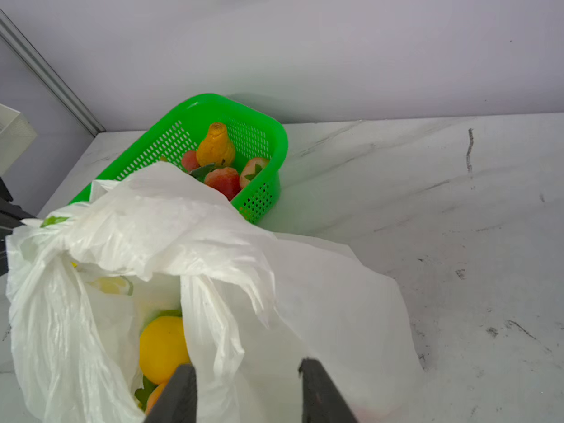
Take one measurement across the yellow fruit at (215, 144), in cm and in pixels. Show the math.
Actual span ≈ 5.6 cm
Endpoints: (199, 144), (233, 144)
Span in the image = 233 - 199 = 34 px
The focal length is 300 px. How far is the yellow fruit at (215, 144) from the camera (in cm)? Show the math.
Depth = focal length · actual span / span in the image = 300 · 5.6 / 34 = 49.4 cm
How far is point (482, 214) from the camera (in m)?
0.34
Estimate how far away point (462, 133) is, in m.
0.40
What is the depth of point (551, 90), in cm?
37.3
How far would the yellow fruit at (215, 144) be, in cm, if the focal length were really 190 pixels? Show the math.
Depth = focal length · actual span / span in the image = 190 · 5.6 / 34 = 31.3 cm
